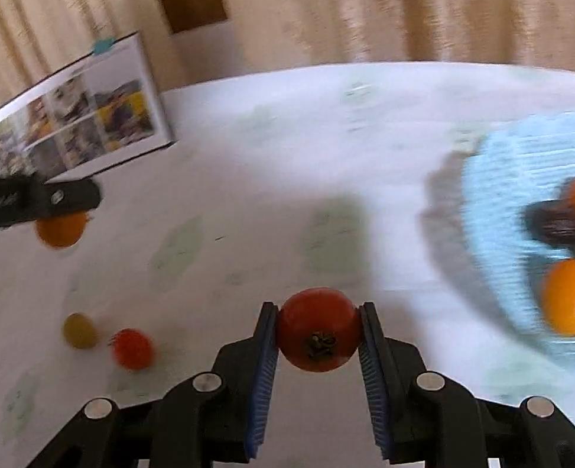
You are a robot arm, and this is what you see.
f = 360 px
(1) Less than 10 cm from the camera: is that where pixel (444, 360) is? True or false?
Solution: False.
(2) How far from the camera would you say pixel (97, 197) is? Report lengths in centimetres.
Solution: Somewhere near 19.0 cm.
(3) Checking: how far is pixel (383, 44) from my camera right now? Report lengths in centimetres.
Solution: Close to 61.0 cm.
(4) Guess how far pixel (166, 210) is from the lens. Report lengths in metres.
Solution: Roughly 0.315 m.
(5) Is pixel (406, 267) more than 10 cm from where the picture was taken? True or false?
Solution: True.
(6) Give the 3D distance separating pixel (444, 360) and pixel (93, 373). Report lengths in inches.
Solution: approx 8.8 in
